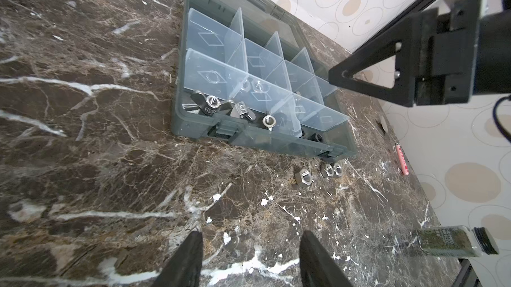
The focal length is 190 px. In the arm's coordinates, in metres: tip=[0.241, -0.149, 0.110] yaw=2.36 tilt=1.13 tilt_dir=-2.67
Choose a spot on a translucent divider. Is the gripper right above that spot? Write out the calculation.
Translucent divider: at (216, 40)
Where the gripper would land: (184, 253)
Gap right in the image ≈ -0.012 m, after correcting for the viewing angle (in raw pixels, the point is right of the landing spot)
Gap up in the image ≈ 0.231 m
Image right, in the arm's axes = (cos(yaw), sin(yaw)) = (cos(2.36), sin(2.36)) = (-0.710, 0.704)
Image up, in the arm's axes = (-sin(yaw), cos(yaw)) = (-0.704, -0.710)
Move = gap right × image right + gap up × image up = -0.012 × (-0.710, 0.704) + 0.231 × (-0.704, -0.710) = (-0.154, -0.172) m
Target = tip + move = (0.241, -0.149) + (-0.154, -0.172) = (0.087, -0.321) m
Distance to move = √((-0.154)² + (-0.172)²) = 0.231 m
Lined up (within 0.02 m)? 0.231 ≥ 0.02, so no
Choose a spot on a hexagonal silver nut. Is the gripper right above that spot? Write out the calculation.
Hexagonal silver nut: at (303, 178)
Where the gripper would land: (184, 253)
Gap right in the image ≈ 0.152 m
Gap up in the image ≈ 0.089 m
Image right, in the arm's axes = (cos(yaw), sin(yaw)) = (cos(2.36), sin(2.36)) = (-0.710, 0.704)
Image up, in the arm's axes = (-sin(yaw), cos(yaw)) = (-0.704, -0.710)
Move = gap right × image right + gap up × image up = 0.152 × (-0.710, 0.704) + 0.089 × (-0.704, -0.710) = (-0.171, 0.044) m
Target = tip + move = (0.241, -0.149) + (-0.171, 0.044) = (0.070, -0.105) m
Distance to move = √((-0.171)² + 0.044²) = 0.177 m
Lined up (within 0.02 m)? 0.177 ≥ 0.02, so no
